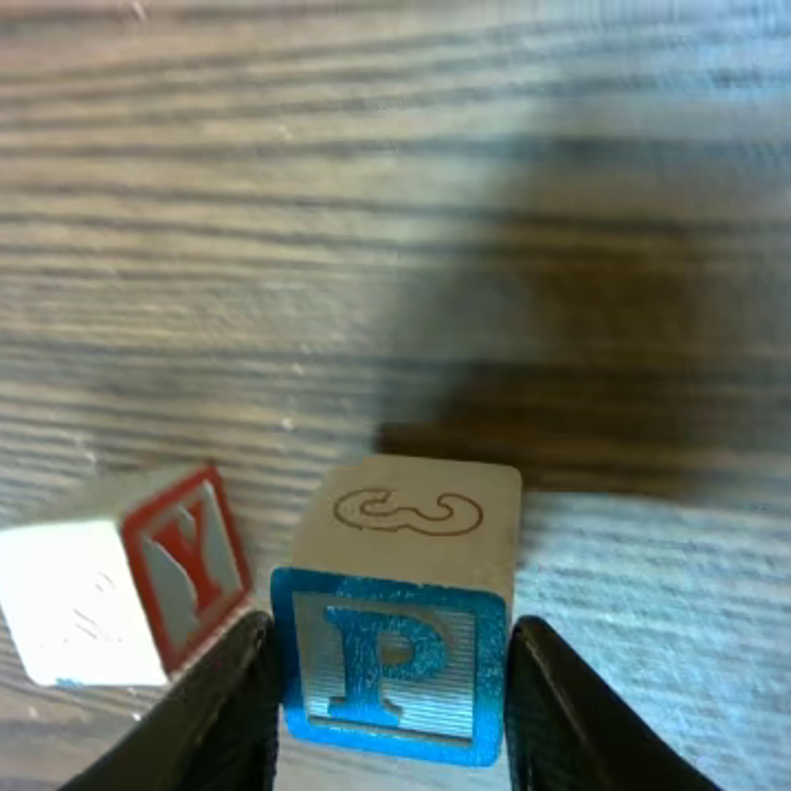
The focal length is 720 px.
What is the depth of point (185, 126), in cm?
12.3
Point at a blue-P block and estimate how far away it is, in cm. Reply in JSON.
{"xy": [390, 644], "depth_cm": 9.0}
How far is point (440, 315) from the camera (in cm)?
11.7
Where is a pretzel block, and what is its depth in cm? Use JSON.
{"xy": [394, 583], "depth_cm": 8.7}
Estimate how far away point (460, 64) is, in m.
0.107
